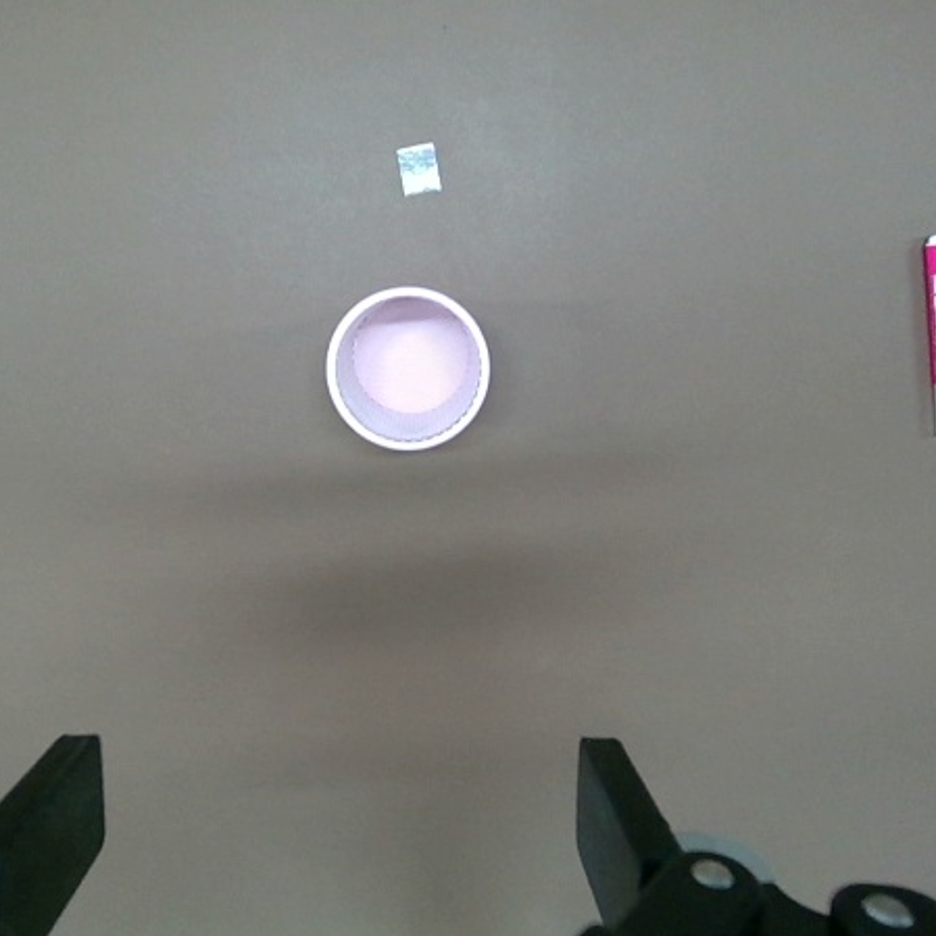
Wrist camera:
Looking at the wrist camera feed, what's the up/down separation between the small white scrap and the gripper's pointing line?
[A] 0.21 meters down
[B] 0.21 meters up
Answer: B
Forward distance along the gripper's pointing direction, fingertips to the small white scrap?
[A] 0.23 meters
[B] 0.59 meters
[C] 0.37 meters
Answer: C
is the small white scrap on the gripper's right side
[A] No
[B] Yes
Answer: B
